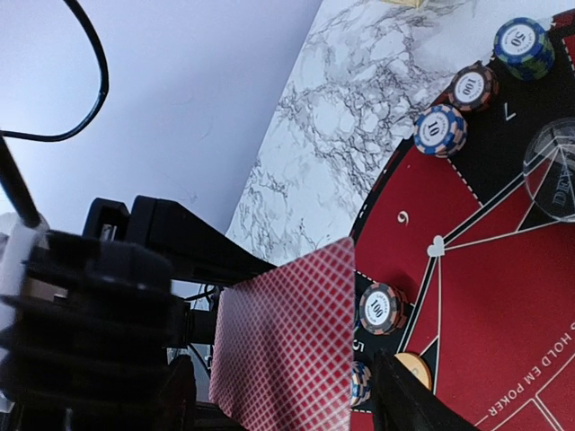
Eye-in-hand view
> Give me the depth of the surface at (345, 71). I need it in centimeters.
37.2
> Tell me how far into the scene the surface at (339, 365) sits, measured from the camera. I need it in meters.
0.068
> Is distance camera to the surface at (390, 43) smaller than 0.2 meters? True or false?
false
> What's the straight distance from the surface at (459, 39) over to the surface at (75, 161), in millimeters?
653
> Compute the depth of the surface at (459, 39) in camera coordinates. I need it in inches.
8.3
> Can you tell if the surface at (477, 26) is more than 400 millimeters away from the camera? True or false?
false
